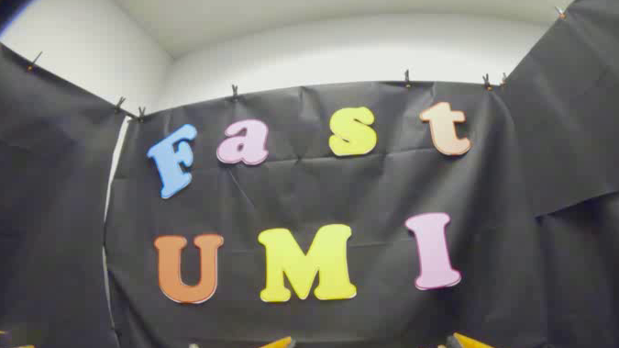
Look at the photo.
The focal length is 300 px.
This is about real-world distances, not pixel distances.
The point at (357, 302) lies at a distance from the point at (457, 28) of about 2.56 m.
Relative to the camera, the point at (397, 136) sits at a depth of 1.23 m.
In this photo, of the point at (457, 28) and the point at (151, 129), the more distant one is the point at (457, 28).
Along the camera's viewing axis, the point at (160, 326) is 0.96 m out.
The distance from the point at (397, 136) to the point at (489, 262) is 0.70 m.
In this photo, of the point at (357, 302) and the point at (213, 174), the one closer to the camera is the point at (357, 302).
